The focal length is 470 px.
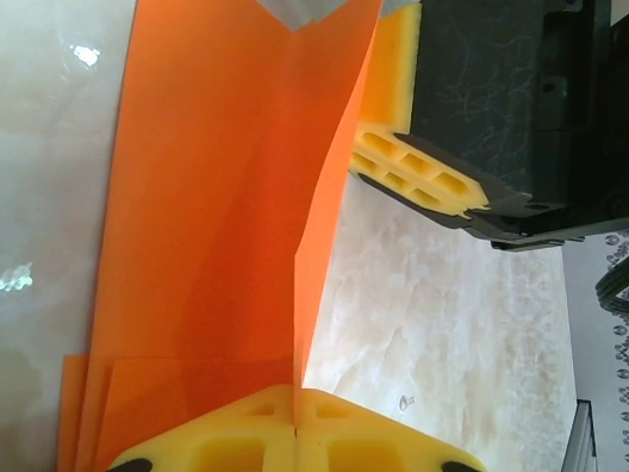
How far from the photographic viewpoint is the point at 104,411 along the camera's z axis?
8.7cm

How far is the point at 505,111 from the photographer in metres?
0.106

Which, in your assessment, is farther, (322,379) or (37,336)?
(322,379)

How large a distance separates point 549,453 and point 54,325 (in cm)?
46.3

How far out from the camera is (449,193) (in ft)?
0.416

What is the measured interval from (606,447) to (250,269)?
0.744 meters

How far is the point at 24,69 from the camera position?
79 mm

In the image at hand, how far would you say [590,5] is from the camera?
108mm

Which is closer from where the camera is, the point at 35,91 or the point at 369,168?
the point at 35,91

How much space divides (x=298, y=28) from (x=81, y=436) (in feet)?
0.417

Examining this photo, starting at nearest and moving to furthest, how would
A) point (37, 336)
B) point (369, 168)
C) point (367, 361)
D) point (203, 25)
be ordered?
point (37, 336) < point (203, 25) < point (369, 168) < point (367, 361)

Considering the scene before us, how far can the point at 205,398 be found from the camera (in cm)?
10.4

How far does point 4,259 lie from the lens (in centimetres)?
7.5

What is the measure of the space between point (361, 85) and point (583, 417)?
0.678 metres

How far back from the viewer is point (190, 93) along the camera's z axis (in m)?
0.108

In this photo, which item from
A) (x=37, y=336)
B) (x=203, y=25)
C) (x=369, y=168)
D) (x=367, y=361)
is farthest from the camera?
(x=367, y=361)

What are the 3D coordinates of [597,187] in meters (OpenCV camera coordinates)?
(0.063, -0.011, 0.106)

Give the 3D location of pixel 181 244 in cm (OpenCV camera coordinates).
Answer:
(-3.0, 0.2, 10.4)

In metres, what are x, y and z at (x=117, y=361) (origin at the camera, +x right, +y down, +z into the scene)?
(-0.039, 0.025, 0.090)

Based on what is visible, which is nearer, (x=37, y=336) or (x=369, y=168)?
(x=37, y=336)

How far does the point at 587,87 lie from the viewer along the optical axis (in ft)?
0.347

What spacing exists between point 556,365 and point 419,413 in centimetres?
34.7

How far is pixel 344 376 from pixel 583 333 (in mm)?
609
